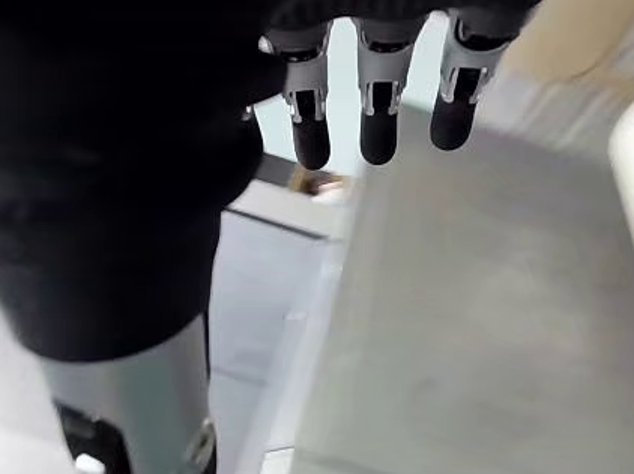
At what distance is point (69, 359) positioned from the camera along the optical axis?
0.081 metres

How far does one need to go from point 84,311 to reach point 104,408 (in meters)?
0.030

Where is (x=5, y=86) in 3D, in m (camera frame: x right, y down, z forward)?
(-0.034, -0.016, 0.051)

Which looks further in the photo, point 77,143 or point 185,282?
point 185,282

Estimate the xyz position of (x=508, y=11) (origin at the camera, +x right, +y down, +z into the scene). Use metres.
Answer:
(0.039, -0.046, 0.097)

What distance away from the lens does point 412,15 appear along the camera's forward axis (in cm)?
9.0

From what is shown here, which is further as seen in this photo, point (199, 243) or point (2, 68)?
point (199, 243)

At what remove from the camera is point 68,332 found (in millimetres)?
76

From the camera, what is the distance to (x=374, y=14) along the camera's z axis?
8.7cm

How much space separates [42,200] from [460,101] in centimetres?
13.7

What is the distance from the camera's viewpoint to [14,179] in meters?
0.059

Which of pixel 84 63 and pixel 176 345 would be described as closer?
pixel 84 63

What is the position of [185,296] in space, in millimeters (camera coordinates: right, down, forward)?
(-23, 11, 84)

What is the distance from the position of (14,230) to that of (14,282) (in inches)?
0.43

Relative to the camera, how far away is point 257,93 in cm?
6.6

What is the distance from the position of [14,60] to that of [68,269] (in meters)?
0.029

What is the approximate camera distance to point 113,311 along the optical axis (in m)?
0.074

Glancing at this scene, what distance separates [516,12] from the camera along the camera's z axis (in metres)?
0.102

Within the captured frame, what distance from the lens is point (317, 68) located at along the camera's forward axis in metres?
0.168

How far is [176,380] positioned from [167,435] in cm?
1.7
